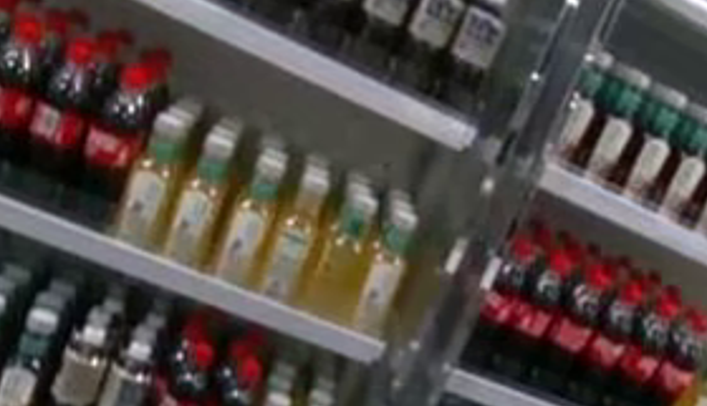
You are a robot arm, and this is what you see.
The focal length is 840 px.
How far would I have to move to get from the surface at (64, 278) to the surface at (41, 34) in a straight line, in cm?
roughly 40 centimetres
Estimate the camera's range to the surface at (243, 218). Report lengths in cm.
roughly 127 centimetres
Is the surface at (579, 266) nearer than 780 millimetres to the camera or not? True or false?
false
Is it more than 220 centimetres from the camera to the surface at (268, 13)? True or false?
false
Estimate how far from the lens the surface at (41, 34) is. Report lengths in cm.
roughly 126 centimetres
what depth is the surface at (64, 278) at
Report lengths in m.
roughly 1.44 metres
